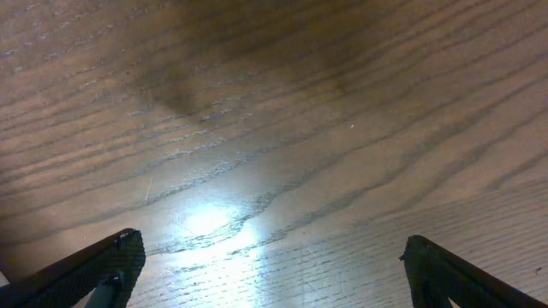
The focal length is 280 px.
| 3D distance between the point at <114, 83> and the point at <464, 155> | 19 centimetres |
| range the point at <281, 145> to the point at <424, 198> | 9 centimetres |
| the point at <281, 145> depth | 15 centimetres |
